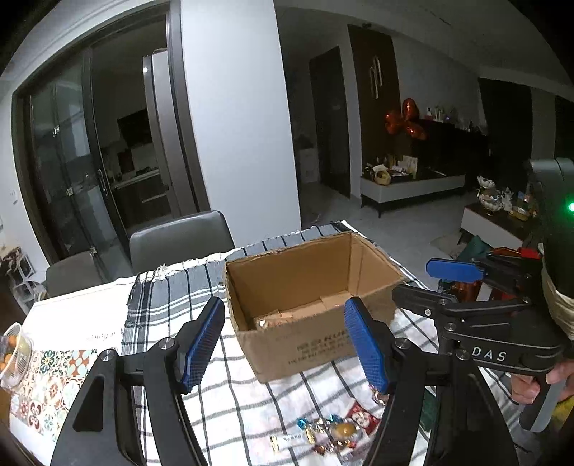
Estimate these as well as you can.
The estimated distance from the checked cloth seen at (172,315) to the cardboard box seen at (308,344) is 0.35 metres.
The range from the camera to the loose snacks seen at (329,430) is 0.22 metres.
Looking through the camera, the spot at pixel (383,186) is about 2.09 metres away.
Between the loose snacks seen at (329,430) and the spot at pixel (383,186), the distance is 2.28 metres.
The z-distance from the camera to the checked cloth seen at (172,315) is 0.45 metres.
